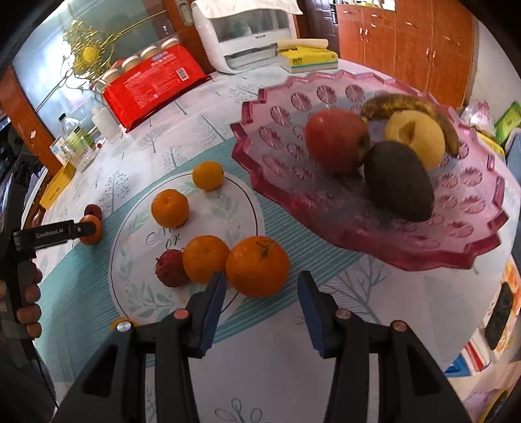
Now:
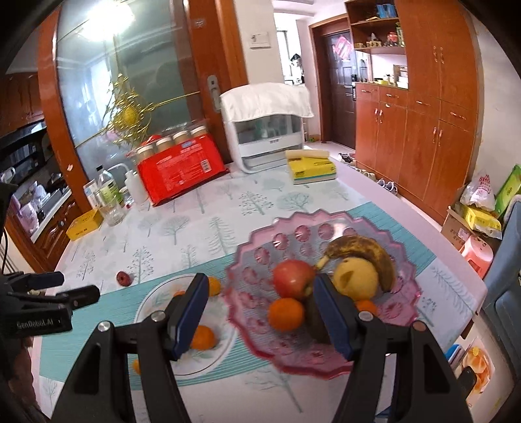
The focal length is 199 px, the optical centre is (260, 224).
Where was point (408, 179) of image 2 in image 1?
hidden
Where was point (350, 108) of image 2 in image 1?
[330, 31]
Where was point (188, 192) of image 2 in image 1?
[165, 106]
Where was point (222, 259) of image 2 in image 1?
[221, 145]
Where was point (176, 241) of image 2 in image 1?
[156, 149]
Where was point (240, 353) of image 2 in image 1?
hidden
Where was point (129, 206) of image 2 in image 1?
[100, 145]
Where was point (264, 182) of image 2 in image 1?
[255, 76]
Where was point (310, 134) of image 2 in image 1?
hidden
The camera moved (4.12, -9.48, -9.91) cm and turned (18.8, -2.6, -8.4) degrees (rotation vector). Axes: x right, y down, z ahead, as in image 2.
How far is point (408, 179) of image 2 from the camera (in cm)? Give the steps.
Same point in image 1: hidden, so can't triangulate
Estimated depth ≈ 147.7 cm
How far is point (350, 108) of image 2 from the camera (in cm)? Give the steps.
Same point in image 1: (330, 31)
Lens distortion: too large to triangulate
Estimated depth ≈ 238.4 cm
